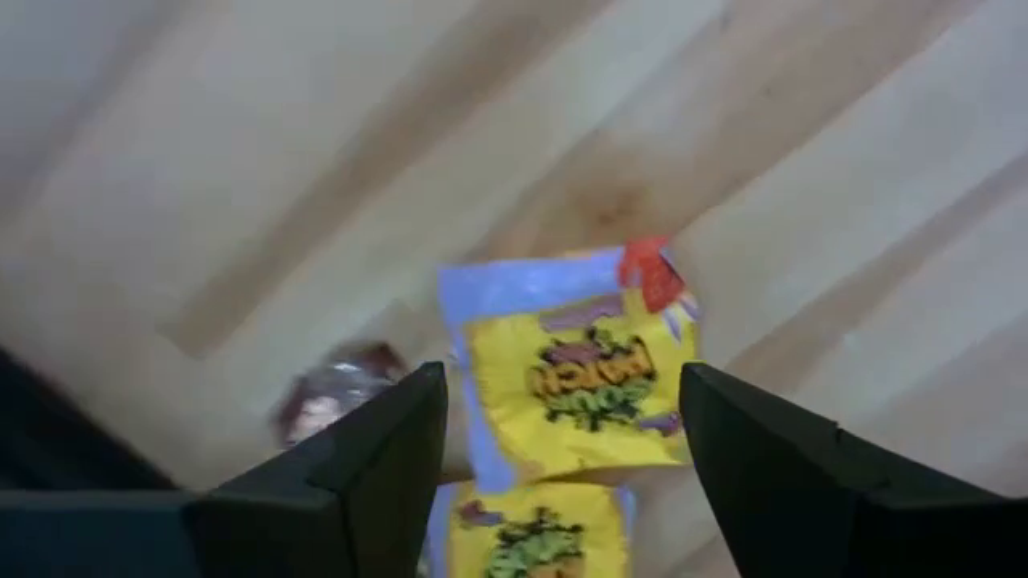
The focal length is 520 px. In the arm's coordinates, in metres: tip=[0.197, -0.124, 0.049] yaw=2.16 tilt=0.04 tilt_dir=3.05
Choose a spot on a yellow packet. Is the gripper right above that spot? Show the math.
Yellow packet: at (580, 378)
Going straight down, the gripper lands at: (547, 304)
Gap right in the picture ≈ 0.011 m
Gap up in the picture ≈ -0.025 m
Picture right, in the arm's axes = (cos(yaw), sin(yaw)) = (cos(2.16), sin(2.16)) = (-0.556, 0.831)
Picture up, in the arm's axes = (-sin(yaw), cos(yaw)) = (-0.831, -0.556)
Move = gap right × picture right + gap up × picture up = 0.011 × (-0.556, 0.831) + (-0.025) × (-0.831, -0.556) = (0.015, 0.023) m
New position = tip + move = (0.197, -0.124) + (0.015, 0.023) = (0.212, -0.101) m
Length of the move = √(0.015² + 0.023²) = 0.027 m
Lined up (within 0.02 m)? 0.027 ≥ 0.02, so no
